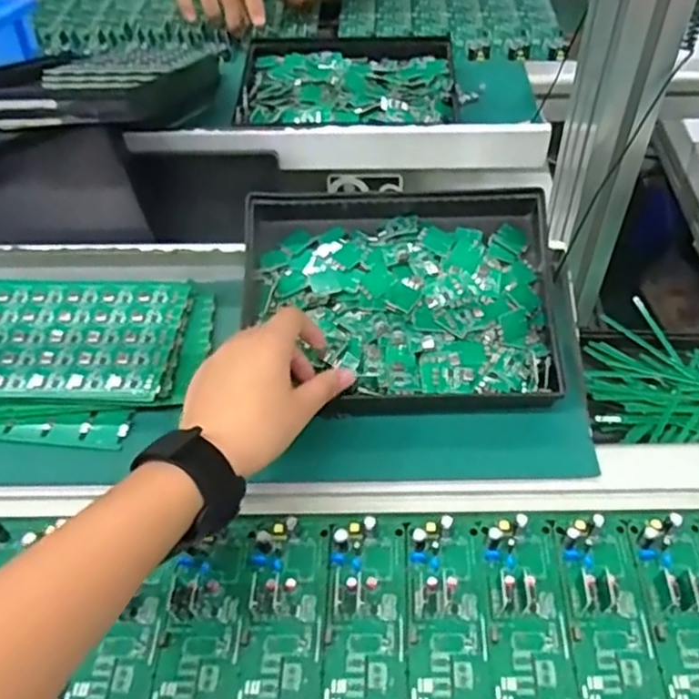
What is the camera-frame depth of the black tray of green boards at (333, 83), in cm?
71.6
